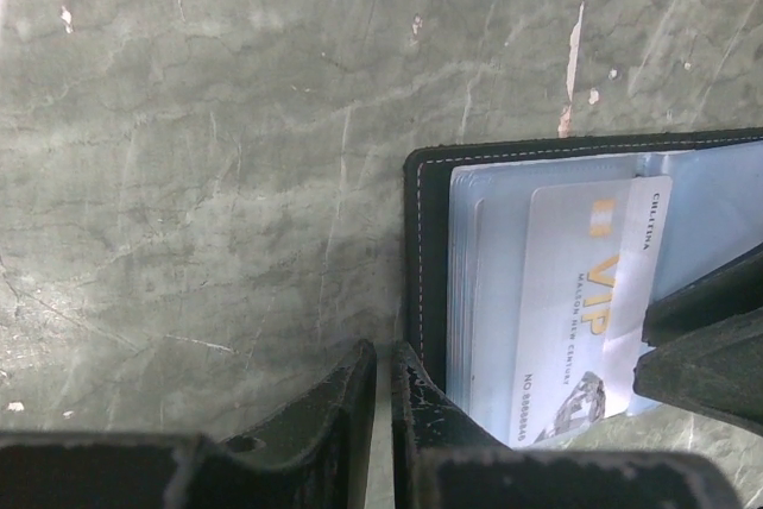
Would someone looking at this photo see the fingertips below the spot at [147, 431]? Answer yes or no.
No.
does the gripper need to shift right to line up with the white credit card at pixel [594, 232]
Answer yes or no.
yes
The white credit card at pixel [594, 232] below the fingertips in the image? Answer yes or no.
No.
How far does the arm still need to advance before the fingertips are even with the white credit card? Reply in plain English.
2.8 cm from the fingertips.
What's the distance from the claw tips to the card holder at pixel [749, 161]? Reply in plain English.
It's 13.6 cm.
